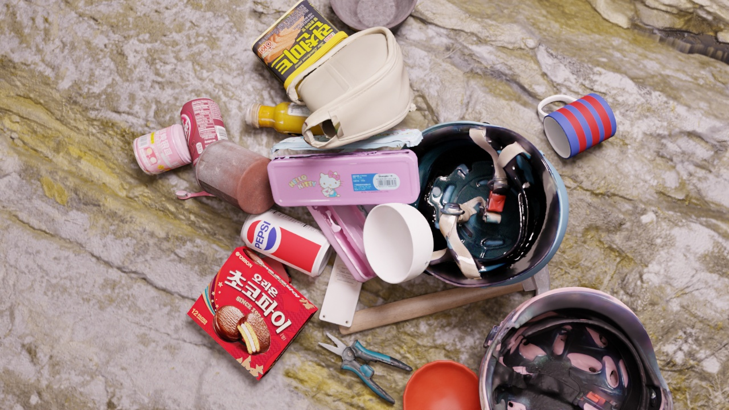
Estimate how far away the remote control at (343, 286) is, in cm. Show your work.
Edges: (339, 255), (320, 319)
Real span parallel to the image plane ≈ 10.4 cm
Span in the image = sqrt((339 - 320)^2 + (319 - 255)^2) = 67 px
Focal length ≈ 520 px
Depth = focal length * real span / span in the image = 520 * 10.4 / 67 = 80.7 cm
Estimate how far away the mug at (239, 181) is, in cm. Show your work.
Edges: (195, 166), (273, 202)
Real span parallel to the image plane ≈ 13.4 cm
Span in the image = sqrt((273 - 195)^2 + (202 - 166)^2) = 86 px
Depth = focal length * real span / span in the image = 520 * 13.4 / 86 = 81.0 cm
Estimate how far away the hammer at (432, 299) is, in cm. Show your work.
Edges: (339, 327), (549, 278)
Real span parallel to the image plane ≈ 33.0 cm
Span in the image = sqrt((549 - 339)^2 + (327 - 278)^2) = 216 px
Depth = focal length * real span / span in the image = 520 * 33.0 / 216 = 79.4 cm
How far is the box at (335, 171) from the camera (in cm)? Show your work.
Edges: (267, 171), (417, 165)
Real span parallel to the image plane ≈ 21.5 cm
Span in the image = sqrt((417 - 267)^2 + (171 - 165)^2) = 150 px
Depth = focal length * real span / span in the image = 520 * 21.5 / 150 = 74.5 cm
